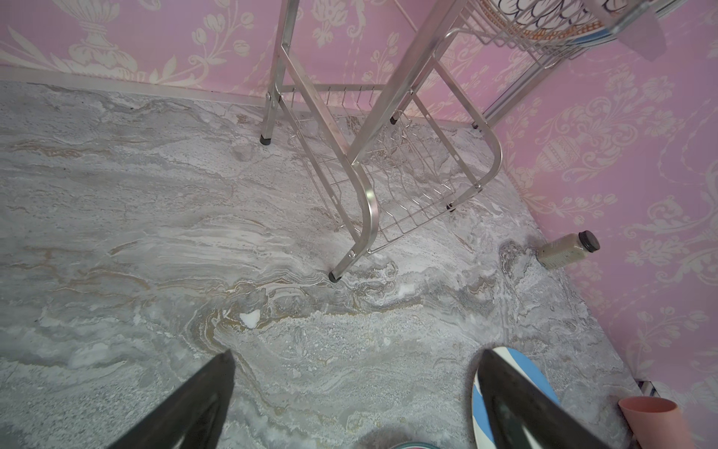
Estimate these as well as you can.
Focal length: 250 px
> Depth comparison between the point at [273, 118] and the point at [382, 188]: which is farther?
point at [382, 188]
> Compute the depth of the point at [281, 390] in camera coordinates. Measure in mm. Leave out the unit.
266
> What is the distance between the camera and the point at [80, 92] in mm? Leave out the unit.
310
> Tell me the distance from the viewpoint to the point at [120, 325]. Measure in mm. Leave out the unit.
234
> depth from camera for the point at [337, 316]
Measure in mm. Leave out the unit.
327
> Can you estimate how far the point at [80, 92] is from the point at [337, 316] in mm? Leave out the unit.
411
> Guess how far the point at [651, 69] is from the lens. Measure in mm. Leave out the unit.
525
